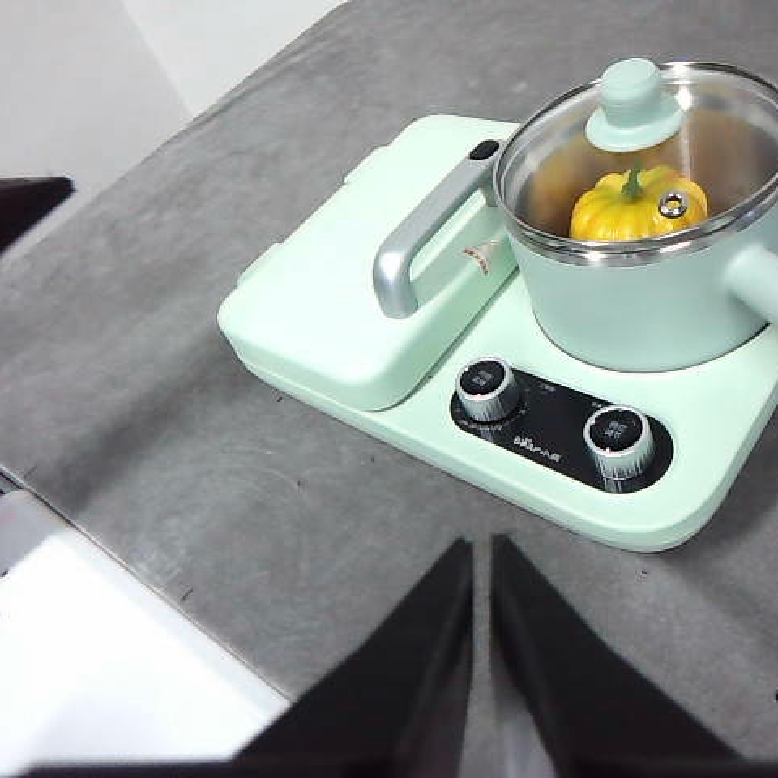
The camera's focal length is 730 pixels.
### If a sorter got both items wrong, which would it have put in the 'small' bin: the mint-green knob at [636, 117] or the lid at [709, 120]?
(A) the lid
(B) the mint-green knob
A

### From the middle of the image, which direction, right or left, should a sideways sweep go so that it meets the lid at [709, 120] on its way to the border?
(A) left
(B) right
B

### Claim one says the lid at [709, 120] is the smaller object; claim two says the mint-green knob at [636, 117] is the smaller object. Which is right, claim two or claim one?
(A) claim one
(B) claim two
B

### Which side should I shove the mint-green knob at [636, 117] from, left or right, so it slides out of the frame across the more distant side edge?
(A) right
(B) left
A

